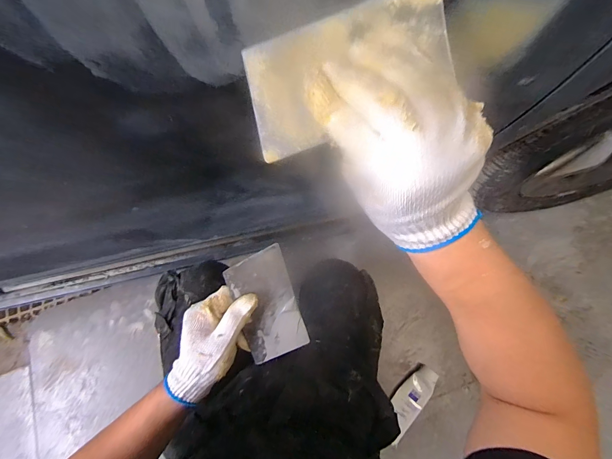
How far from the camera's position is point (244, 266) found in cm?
38.6

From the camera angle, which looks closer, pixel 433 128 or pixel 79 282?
pixel 433 128

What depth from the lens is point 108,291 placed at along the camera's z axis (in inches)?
41.40

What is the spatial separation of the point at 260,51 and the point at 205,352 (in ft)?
1.04

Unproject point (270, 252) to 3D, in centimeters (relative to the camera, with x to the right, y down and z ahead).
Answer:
(-4.4, 2.9, 39.0)

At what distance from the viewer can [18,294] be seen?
0.79 m

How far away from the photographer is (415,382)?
0.85 meters

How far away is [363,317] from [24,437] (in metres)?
1.10

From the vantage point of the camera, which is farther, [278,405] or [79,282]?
[79,282]

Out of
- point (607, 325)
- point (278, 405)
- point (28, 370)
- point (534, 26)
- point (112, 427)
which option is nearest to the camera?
point (534, 26)

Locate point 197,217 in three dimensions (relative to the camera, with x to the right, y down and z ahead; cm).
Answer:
(-17.0, -1.8, 49.5)

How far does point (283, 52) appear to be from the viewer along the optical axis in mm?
206

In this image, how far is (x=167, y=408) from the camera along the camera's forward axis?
38.1cm

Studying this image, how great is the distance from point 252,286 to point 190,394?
5.84 inches

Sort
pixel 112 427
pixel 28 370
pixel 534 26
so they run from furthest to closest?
pixel 28 370 > pixel 112 427 > pixel 534 26

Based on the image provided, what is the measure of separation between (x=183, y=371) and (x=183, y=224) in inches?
8.96

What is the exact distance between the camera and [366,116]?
0.19m

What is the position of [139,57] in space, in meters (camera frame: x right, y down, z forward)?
(-0.100, -0.104, 0.190)

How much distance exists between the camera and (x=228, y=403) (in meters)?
0.55

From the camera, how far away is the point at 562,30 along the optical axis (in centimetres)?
24.9

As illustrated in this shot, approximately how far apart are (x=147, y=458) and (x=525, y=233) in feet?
3.32

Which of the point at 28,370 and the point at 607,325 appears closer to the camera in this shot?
the point at 607,325

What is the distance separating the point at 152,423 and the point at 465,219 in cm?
41.5
